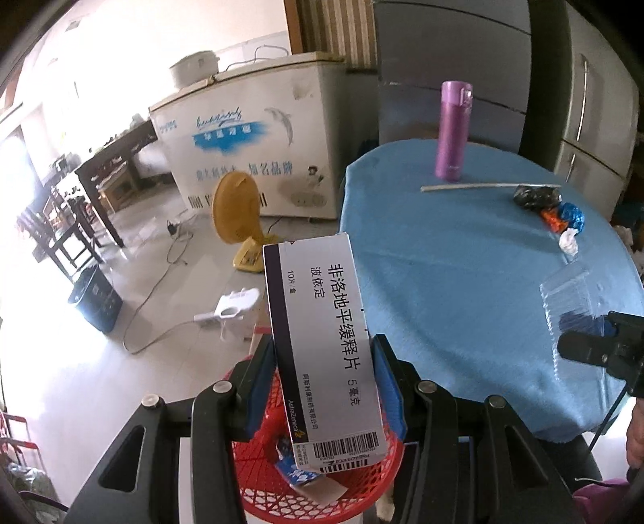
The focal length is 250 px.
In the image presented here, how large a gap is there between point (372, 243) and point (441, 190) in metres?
0.229

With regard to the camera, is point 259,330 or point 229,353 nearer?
point 259,330

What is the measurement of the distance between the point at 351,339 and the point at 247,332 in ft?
2.757

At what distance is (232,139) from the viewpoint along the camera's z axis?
1.045 meters

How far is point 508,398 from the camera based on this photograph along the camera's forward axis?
0.594 ft

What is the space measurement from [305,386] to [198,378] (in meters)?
0.971

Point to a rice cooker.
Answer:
(193, 73)

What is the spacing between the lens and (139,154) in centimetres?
198.6

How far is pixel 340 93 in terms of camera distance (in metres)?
1.009

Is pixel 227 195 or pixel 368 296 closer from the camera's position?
pixel 368 296

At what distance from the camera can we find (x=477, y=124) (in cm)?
64.7

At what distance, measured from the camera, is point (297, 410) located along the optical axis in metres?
0.097

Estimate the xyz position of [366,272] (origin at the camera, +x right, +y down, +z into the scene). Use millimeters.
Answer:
(57, -5, 313)

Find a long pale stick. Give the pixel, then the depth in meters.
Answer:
(481,185), 0.444 meters

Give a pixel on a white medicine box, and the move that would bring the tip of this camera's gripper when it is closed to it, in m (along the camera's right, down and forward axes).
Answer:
(322, 351), offset (0.000, -0.002, -0.025)

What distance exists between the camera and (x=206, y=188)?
132.6 centimetres

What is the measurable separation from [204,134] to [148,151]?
5.460 feet

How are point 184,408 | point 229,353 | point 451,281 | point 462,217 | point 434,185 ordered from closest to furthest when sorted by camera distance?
point 184,408 < point 451,281 < point 462,217 < point 434,185 < point 229,353

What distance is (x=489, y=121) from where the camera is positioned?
0.615 metres

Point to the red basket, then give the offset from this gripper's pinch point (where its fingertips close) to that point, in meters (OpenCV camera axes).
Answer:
(362, 484), offset (0.047, 0.204, 0.076)

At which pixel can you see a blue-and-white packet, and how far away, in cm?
[298,476], 21.7 cm

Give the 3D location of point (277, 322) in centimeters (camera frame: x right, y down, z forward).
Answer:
(-2.0, 2.1, 10.9)
